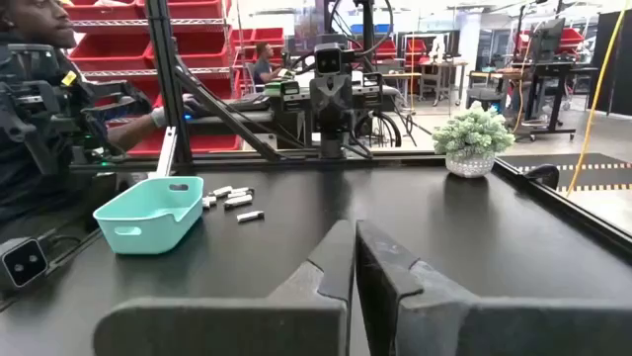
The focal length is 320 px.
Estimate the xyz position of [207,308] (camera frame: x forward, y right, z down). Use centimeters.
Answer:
(3.6, -1.3, 1.4)

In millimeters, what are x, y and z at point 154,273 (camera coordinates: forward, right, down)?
(390, -203, 114)

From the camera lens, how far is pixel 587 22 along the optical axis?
4.248m

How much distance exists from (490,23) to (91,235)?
17.554ft

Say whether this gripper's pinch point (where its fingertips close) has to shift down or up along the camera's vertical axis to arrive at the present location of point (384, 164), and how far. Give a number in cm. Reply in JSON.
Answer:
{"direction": "up", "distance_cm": 5.7}

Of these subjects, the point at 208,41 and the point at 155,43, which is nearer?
the point at 155,43

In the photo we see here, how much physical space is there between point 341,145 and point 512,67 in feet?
15.620

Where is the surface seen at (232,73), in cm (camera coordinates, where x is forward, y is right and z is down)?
(309.7, -84.9, -102.9)

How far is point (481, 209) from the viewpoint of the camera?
545 millimetres

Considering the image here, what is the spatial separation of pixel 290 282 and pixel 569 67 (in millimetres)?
5392

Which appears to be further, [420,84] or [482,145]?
[420,84]

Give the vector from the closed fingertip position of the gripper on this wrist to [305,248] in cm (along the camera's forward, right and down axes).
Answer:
(32.8, -3.1, 7.4)

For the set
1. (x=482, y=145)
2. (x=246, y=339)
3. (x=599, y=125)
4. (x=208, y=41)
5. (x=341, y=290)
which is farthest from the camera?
(x=599, y=125)

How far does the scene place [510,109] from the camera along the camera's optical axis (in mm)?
4602

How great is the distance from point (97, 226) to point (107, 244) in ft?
0.263

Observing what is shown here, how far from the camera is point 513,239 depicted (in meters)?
0.450

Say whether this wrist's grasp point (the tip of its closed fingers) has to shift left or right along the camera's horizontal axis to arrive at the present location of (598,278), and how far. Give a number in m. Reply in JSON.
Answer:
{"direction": "right", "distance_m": 0.313}

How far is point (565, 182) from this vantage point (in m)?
2.986

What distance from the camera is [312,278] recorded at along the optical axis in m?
0.067

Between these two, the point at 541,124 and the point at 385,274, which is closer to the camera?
the point at 385,274

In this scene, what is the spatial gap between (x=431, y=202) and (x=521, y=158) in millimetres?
3623

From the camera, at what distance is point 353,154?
0.807m

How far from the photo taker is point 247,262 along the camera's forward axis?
40.8cm

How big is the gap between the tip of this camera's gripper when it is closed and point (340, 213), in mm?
432

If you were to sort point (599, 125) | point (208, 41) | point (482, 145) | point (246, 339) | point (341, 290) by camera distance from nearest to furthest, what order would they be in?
point (246, 339) < point (341, 290) < point (482, 145) < point (208, 41) < point (599, 125)

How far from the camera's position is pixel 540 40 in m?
4.069

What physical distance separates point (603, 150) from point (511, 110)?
4.002 feet
